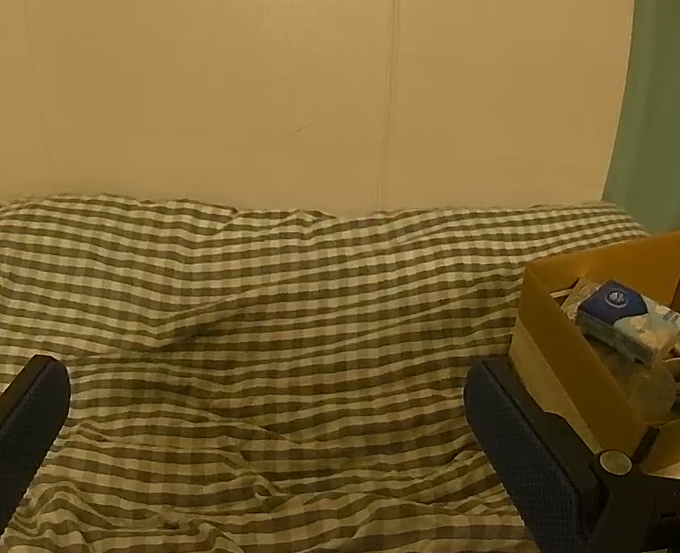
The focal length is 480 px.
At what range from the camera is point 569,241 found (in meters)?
0.499

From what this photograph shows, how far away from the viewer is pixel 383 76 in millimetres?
462

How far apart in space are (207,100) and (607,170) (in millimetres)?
518

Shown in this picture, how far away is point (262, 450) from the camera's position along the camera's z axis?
34.1cm

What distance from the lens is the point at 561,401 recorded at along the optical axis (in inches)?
11.52

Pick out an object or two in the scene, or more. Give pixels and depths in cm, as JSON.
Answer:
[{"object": "cream panelled wall", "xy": [206, 26], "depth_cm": 40.6}, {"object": "grey-and-white checked duvet", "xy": [252, 313], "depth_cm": 43.9}]

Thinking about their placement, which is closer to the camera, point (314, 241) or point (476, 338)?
point (476, 338)

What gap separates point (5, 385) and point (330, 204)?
1.260 feet

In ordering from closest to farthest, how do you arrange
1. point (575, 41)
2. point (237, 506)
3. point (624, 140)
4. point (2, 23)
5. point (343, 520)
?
1. point (343, 520)
2. point (237, 506)
3. point (2, 23)
4. point (575, 41)
5. point (624, 140)

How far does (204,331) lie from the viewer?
0.425 m

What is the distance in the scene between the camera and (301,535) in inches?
9.79

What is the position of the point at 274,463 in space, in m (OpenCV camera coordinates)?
(-0.044, 0.138, 0.332)

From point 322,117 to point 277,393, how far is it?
27.8cm

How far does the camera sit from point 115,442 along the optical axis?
32.0cm

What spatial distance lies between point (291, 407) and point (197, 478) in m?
0.098

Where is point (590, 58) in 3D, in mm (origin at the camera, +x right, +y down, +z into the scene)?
(312, -246, 477)

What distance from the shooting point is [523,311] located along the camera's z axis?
34.9 cm

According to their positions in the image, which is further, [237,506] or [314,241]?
[314,241]
